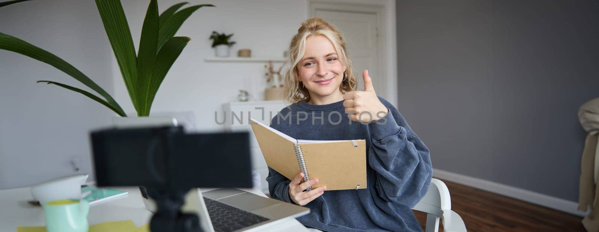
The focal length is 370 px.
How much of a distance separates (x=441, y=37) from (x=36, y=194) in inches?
151

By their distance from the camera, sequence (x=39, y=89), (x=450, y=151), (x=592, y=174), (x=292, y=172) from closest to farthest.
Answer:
(x=292, y=172), (x=592, y=174), (x=39, y=89), (x=450, y=151)

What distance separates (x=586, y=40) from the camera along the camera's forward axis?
267 cm

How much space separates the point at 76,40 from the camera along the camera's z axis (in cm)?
313

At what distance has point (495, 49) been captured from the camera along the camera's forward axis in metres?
3.34

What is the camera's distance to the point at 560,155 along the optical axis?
2.89 m

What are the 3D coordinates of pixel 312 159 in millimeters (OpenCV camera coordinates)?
(32, 107, 919)

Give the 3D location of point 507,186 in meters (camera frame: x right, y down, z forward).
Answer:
(1.84, 0.63, 3.30)

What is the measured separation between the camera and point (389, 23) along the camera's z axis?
4586mm

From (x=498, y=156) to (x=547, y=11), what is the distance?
1288 mm

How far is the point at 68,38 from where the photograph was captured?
10.2ft

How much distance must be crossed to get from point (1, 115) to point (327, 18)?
3.21 metres

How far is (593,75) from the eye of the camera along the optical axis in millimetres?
2645

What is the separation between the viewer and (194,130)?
0.41 metres

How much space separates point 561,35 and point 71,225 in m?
3.33

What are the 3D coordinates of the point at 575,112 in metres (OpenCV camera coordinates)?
(2.05, -0.03, 2.76)

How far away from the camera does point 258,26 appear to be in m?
3.97

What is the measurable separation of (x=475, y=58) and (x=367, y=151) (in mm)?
2851

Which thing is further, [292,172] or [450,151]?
[450,151]

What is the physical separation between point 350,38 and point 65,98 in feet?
9.79

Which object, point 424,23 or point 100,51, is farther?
point 424,23

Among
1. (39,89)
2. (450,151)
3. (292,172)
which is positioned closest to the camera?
(292,172)

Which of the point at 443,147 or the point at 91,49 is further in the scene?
the point at 443,147
